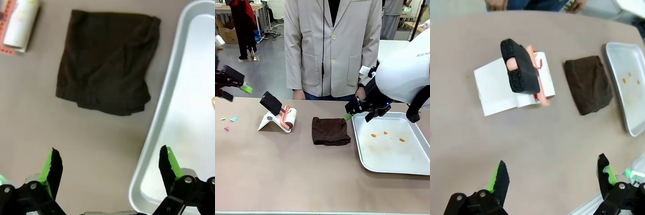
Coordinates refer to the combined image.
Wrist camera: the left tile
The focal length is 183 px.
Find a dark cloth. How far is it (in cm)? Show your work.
Location: (105, 68)
Endpoints: (100, 111), (115, 12)
Apparent size = √((115 - 100)² + (111 - 12)²) = 100 px
Physical size ≈ 16.6 cm
Depth = focal length · physical size / apparent size = 183 · 16.6 / 100 = 30.4 cm
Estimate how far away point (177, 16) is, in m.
0.26
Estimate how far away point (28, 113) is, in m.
0.36
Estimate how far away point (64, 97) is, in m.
0.31
